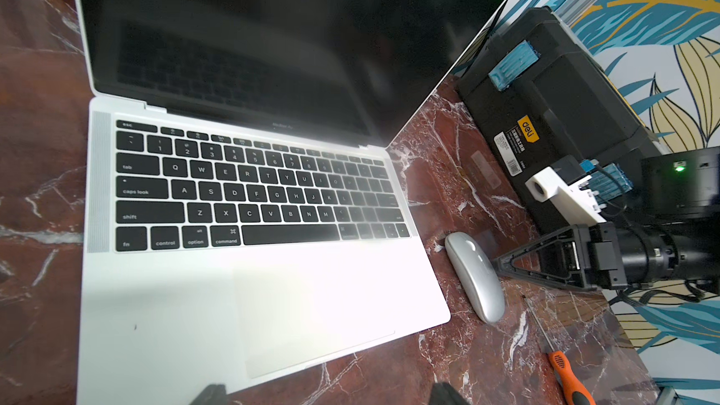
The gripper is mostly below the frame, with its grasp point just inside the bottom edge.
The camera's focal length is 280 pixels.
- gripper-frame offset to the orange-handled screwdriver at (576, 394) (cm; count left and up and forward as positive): [-30.9, -23.4, +16.3]
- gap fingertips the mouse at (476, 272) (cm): 30.9
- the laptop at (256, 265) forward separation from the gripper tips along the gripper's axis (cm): 12.2
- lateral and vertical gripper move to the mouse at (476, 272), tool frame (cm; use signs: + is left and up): [-18.3, -10.6]
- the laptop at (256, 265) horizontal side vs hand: left
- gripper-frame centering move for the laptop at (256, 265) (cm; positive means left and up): [+5.5, -3.1]
